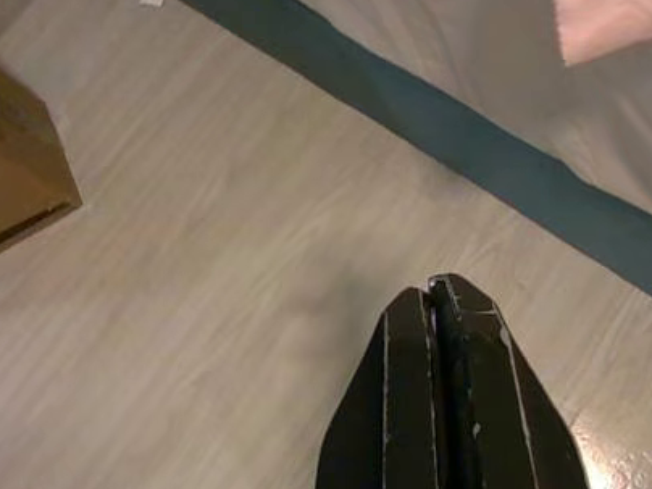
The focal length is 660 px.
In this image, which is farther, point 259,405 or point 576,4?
point 259,405

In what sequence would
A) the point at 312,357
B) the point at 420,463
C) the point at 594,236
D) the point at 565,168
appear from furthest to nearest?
the point at 312,357
the point at 594,236
the point at 565,168
the point at 420,463

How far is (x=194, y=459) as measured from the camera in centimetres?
75.7

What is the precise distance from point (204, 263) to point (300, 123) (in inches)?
8.29

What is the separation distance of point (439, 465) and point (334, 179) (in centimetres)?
73.9

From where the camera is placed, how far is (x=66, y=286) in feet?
2.81

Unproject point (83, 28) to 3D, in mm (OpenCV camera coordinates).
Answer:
(-341, -307, 965)

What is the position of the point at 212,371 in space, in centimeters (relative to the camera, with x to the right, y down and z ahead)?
(-12.9, 14.7, 77.7)

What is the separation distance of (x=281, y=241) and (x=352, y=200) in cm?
9.8

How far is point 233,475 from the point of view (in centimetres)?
74.1

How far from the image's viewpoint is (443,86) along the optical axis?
1.767ft

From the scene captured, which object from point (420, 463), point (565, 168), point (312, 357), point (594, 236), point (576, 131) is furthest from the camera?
point (312, 357)

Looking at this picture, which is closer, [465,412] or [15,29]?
[465,412]

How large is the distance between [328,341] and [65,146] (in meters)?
0.46

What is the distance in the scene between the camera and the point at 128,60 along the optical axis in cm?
92.9

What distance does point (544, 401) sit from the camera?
72mm

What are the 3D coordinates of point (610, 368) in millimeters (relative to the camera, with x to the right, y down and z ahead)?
(294, 129, 654)

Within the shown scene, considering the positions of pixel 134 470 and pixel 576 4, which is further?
pixel 134 470

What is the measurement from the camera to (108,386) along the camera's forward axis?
2.642 feet

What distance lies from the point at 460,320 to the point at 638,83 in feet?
1.12

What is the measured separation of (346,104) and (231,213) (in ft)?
0.65

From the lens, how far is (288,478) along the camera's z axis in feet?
2.38

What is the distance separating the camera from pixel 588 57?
25.4 cm
